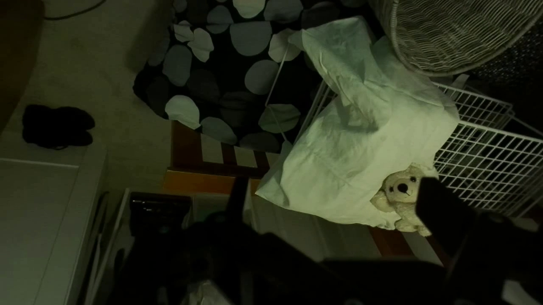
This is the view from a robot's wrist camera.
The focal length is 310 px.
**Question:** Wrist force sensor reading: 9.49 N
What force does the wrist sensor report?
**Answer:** 9.49 N

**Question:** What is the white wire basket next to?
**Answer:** The white wire basket is next to a pale, crumpled bag or cloth.

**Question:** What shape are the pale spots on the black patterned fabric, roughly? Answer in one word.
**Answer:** Oval

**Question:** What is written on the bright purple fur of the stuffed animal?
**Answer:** Its fur is cream or beige, not purple.

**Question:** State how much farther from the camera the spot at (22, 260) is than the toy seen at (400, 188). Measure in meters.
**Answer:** 0.754

